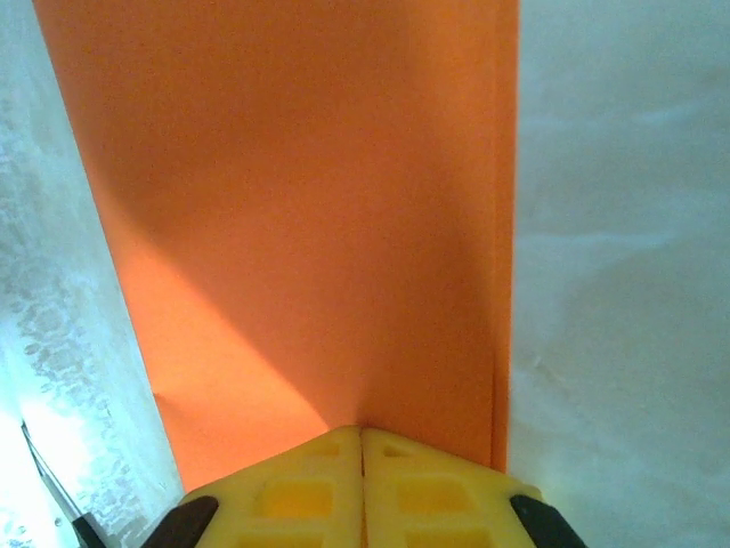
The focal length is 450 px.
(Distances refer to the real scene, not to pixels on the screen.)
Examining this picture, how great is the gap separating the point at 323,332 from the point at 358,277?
15 mm

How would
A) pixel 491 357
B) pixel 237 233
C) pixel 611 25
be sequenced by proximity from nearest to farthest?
pixel 611 25, pixel 491 357, pixel 237 233

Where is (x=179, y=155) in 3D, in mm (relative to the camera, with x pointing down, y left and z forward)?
(-27, 41, 99)

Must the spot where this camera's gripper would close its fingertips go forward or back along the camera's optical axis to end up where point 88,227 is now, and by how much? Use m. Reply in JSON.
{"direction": "forward", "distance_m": 0.076}

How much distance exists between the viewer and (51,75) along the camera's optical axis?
14.6 cm

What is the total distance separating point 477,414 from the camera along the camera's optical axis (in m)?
0.070

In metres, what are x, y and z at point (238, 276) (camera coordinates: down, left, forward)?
(0.000, 0.027, 0.097)

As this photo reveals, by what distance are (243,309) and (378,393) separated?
37 millimetres

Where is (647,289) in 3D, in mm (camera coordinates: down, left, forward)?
(1, -31, 49)

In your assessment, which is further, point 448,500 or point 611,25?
point 448,500

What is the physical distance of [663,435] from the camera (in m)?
0.053

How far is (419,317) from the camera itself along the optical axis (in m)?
0.072

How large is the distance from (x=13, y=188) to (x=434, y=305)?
0.256m

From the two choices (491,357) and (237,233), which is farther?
(237,233)

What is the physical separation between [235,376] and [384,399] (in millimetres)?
43

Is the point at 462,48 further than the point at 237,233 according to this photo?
No

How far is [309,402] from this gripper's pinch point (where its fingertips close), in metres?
0.016

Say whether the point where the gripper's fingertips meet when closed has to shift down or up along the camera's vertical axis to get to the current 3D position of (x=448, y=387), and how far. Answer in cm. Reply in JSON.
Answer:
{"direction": "up", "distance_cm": 1.8}

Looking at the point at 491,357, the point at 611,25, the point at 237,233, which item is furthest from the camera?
the point at 237,233

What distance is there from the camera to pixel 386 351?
78 mm

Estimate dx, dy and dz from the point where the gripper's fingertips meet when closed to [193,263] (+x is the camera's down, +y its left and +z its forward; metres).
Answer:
(-0.039, 0.041, 0.012)

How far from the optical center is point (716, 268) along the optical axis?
4.5 cm

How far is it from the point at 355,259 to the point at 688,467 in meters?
0.053

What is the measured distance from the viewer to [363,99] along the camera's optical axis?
6.7cm

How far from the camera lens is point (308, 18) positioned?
0.068m

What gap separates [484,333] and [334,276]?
0.029m

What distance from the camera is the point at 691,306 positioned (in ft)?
0.155
